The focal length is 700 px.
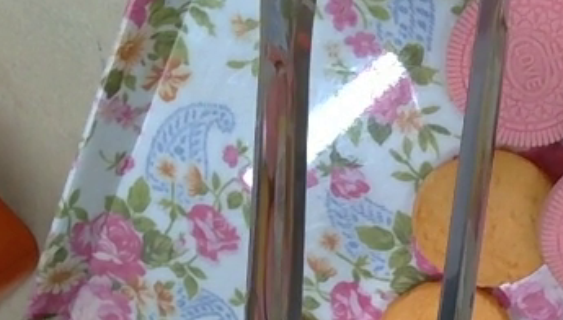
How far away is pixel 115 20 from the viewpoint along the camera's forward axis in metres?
0.232

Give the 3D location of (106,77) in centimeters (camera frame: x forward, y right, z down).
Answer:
(21.9, -4.9, -2.3)

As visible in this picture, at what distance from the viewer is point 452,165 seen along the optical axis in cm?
19.6

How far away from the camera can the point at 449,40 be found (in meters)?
0.187

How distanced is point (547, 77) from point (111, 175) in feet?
0.467

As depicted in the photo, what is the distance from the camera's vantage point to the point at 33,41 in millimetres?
244

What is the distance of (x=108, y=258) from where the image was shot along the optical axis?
0.258 m

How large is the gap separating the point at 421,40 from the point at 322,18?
0.029 m

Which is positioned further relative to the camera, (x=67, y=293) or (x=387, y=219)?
(x=67, y=293)

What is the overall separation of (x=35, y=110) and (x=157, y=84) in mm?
49

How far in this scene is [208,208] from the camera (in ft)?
0.775

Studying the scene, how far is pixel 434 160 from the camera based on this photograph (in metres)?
0.202

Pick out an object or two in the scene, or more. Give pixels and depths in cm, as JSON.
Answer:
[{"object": "tray", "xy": [196, 134], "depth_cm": 23.0}]

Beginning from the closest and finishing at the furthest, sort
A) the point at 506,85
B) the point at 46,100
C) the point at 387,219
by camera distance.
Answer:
the point at 506,85 < the point at 387,219 < the point at 46,100

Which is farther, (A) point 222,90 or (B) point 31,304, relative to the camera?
(B) point 31,304

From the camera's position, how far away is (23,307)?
0.283 meters

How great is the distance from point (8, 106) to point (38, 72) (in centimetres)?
1.8

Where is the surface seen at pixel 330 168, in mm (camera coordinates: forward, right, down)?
(216, 16, 3)
